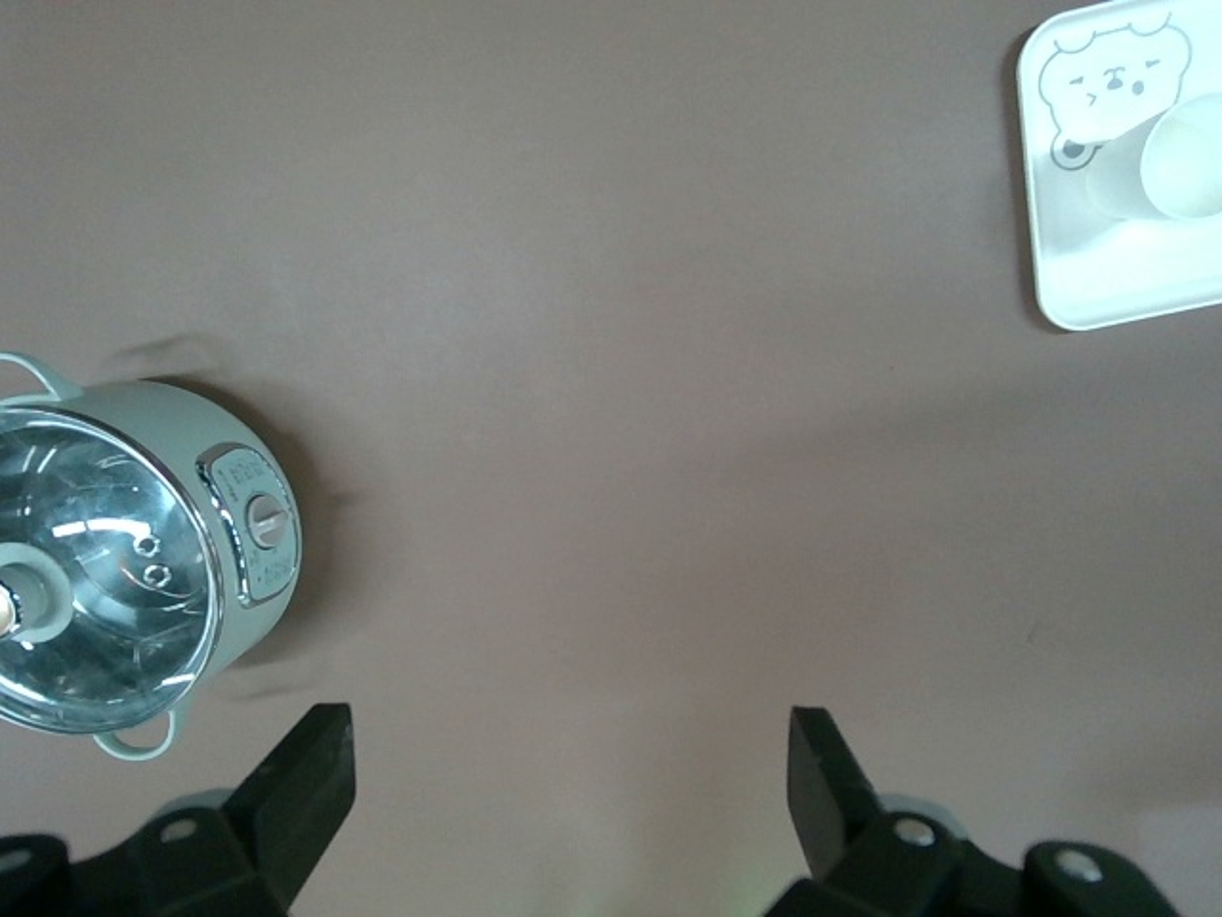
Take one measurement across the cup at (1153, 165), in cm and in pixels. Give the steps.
Physical size ≈ 6.1 cm
Edges: (1153, 117), (1153, 218)
Apparent size = 218 - 117 = 101 px
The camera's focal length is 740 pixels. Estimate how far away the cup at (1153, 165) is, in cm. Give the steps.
Distance = focal length × physical size / apparent size = 740 × 6.1 / 101 = 44.7 cm
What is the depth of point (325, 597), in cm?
64.6
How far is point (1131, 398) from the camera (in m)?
0.574
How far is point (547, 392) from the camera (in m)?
0.598
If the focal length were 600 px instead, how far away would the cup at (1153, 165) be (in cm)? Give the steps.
Distance = focal length × physical size / apparent size = 600 × 6.1 / 101 = 36.2 cm
